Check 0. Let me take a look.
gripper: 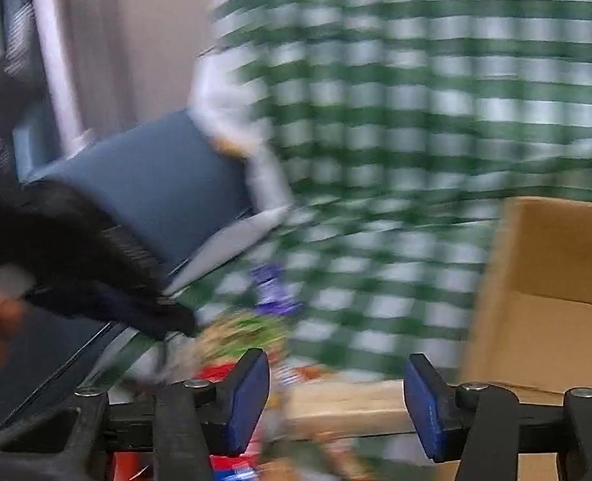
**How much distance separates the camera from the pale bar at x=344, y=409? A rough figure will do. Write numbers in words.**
thirty-five centimetres

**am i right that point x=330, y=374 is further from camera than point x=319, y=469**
yes

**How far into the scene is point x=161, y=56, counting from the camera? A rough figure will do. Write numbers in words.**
one hundred centimetres

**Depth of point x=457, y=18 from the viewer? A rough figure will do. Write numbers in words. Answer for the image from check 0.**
fifty-nine centimetres

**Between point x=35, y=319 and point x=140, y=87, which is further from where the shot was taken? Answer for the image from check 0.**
point x=140, y=87

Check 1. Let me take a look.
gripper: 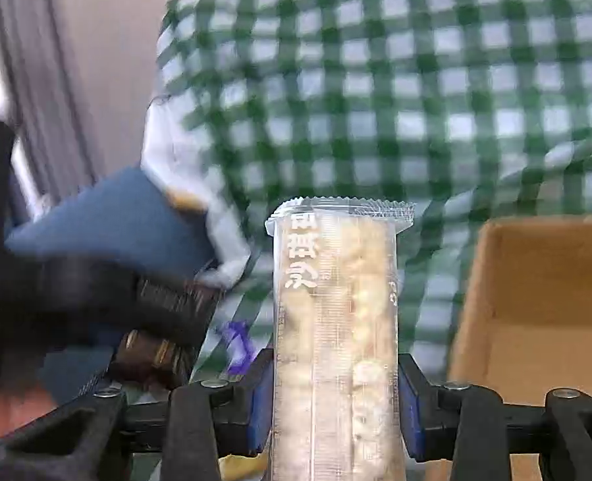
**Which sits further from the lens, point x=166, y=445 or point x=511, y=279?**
point x=511, y=279

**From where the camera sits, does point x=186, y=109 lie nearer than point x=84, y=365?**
no

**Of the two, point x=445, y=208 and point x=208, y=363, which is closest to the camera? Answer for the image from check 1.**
point x=208, y=363

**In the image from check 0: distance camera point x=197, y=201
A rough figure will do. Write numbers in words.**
fifty-eight centimetres

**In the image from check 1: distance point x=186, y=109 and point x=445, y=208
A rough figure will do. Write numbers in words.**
thirty-six centimetres

